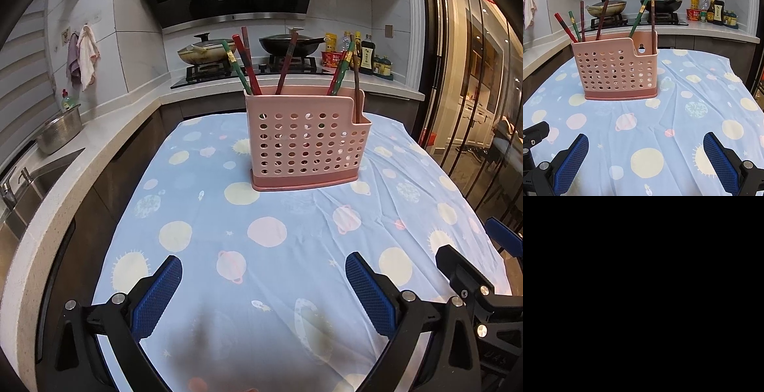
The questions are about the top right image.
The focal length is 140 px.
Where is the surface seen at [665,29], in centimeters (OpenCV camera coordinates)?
(12.6, -39.4, 75.1)

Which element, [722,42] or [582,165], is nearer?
[582,165]

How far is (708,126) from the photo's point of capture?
254mm

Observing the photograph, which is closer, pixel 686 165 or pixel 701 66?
pixel 686 165

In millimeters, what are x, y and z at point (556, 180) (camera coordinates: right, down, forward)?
(-46, 43, 56)

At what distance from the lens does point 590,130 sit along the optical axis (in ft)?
0.864

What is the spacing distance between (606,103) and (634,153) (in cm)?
14.9

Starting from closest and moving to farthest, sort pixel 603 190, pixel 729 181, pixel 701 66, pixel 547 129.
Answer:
1. pixel 729 181
2. pixel 547 129
3. pixel 603 190
4. pixel 701 66

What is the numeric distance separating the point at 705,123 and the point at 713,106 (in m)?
0.057

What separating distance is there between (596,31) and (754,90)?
126.1cm

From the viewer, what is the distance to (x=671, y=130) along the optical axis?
0.844 ft

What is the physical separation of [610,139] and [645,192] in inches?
4.49

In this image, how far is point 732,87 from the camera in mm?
357

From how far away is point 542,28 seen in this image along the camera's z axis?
725mm

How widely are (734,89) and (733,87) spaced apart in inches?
0.42

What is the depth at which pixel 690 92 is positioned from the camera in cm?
34.3

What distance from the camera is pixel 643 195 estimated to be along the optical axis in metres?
0.166

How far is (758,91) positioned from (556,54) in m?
1.437

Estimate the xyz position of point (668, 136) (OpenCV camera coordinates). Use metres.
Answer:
(0.044, 0.068, 0.246)

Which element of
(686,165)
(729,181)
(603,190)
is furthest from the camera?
(686,165)

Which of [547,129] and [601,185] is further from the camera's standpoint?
[601,185]

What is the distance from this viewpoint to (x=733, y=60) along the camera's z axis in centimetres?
84.4

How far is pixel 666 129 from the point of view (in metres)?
0.260
